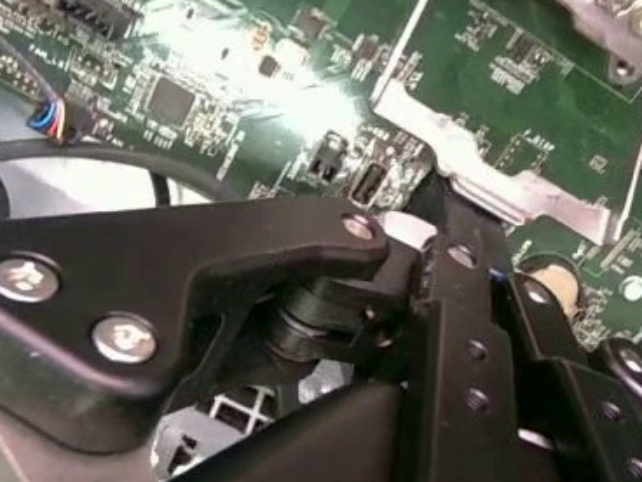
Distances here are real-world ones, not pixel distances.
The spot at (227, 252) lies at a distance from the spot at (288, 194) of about twelve centimetres.
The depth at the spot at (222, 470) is seven centimetres.
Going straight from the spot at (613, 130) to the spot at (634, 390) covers ten centimetres.
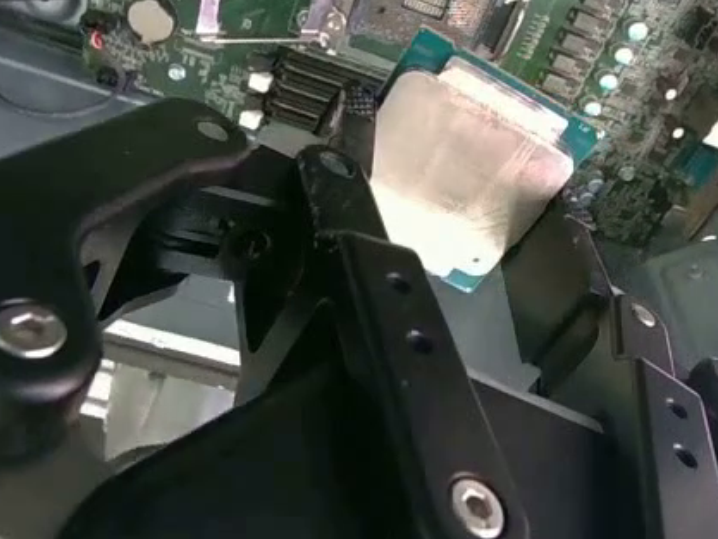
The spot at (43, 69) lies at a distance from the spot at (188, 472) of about thirty-one centimetres.
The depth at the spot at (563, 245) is fourteen centimetres.
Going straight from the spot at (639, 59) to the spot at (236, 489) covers thirty centimetres.
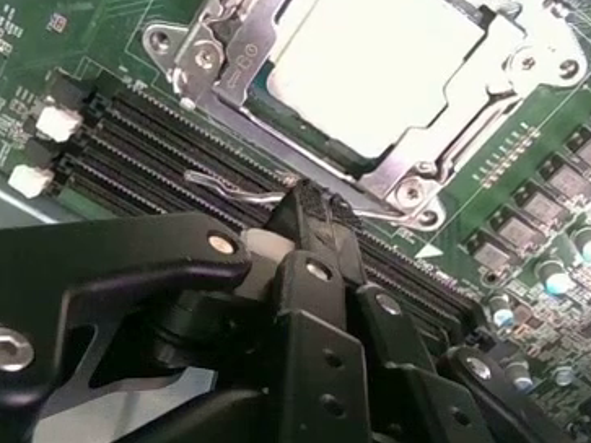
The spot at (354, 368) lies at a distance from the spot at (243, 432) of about two centimetres.
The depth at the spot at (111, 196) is twenty centimetres.
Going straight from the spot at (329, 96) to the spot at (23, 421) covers thirteen centimetres.
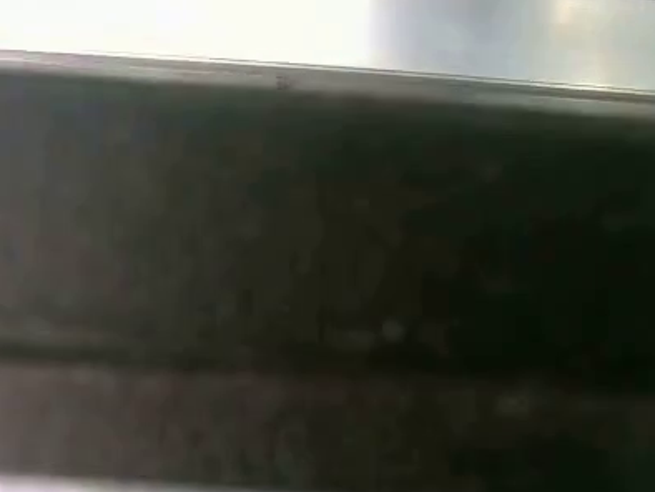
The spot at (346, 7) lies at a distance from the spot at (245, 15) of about three centimetres.
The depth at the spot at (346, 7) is twenty-one centimetres.
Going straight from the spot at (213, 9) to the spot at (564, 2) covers eleven centimetres.
